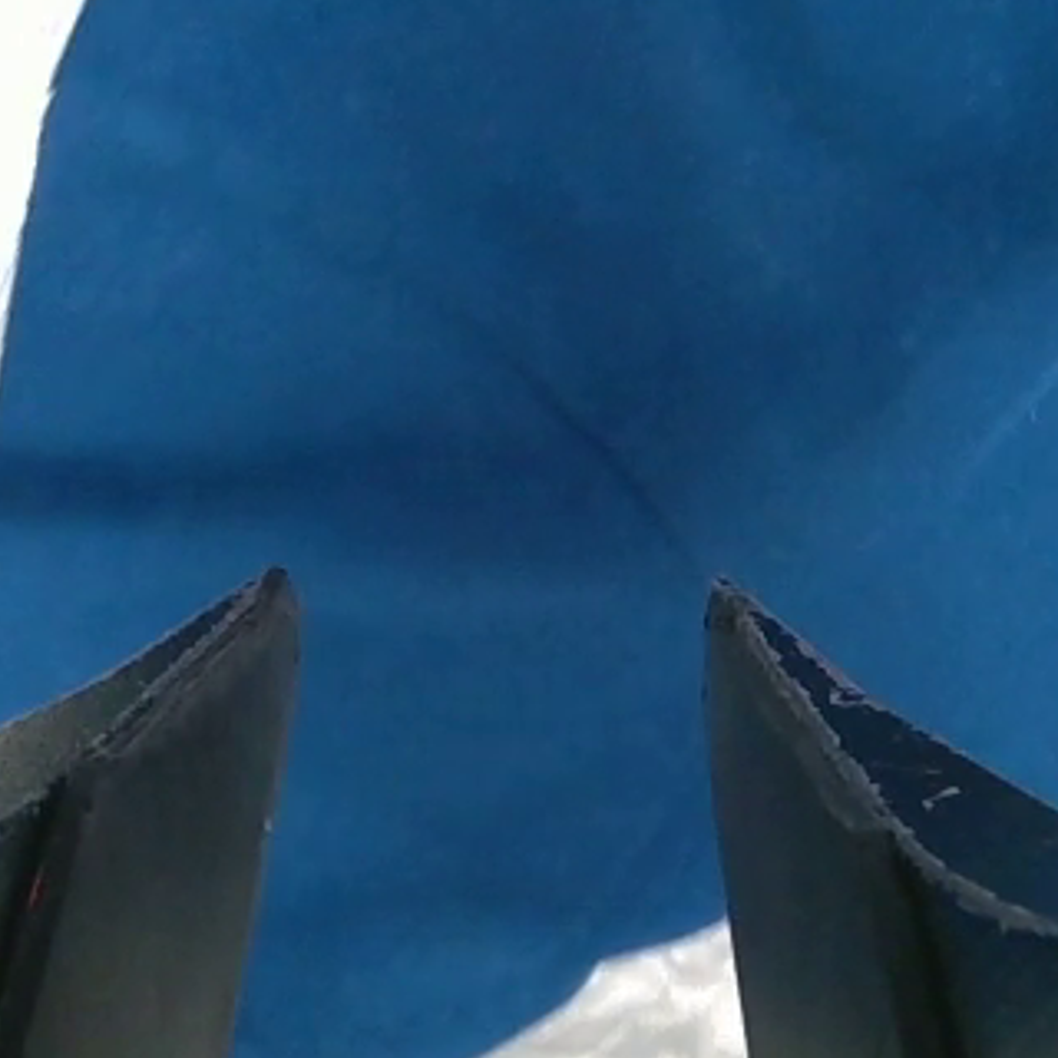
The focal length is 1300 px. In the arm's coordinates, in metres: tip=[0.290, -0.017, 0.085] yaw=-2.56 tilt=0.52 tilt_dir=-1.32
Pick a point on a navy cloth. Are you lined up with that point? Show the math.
Navy cloth: at (643, 107)
Where the gripper would land: (434, 400)
Gap right in the picture ~ 0.033 m
Gap up in the picture ~ 0.049 m
Picture right, in the arm's axes = (cos(yaw), sin(yaw)) = (cos(-2.56), sin(-2.56)) = (-0.836, -0.549)
Picture up, in the arm's axes = (-sin(yaw), cos(yaw)) = (0.549, -0.836)
Move = gap right * picture right + gap up * picture up = 0.033 * (-0.836, -0.549) + 0.049 * (0.549, -0.836) = (-0.001, -0.059) m
New position = tip + move = (0.290, -0.017) + (-0.001, -0.059) = (0.289, -0.076) m
Distance to move = sqrt((-0.001)**2 + (-0.059)**2) = 0.059 m
Lined up (within 0.02 m)? 0.059 >= 0.02, so no
